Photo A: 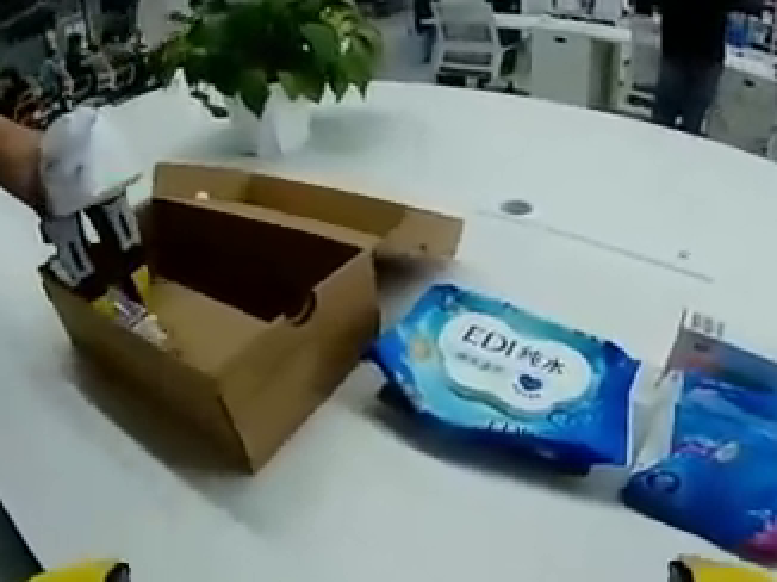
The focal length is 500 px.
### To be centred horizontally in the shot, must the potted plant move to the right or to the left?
right

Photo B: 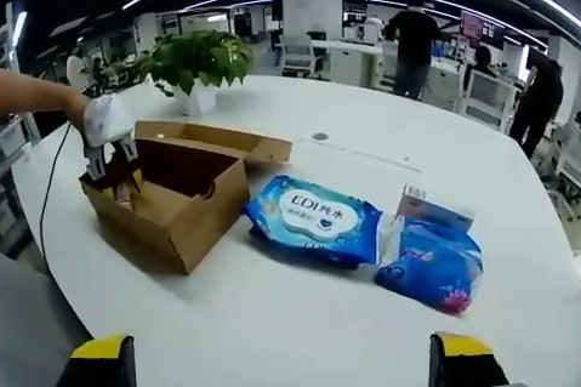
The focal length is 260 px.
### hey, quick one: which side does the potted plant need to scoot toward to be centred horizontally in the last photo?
right

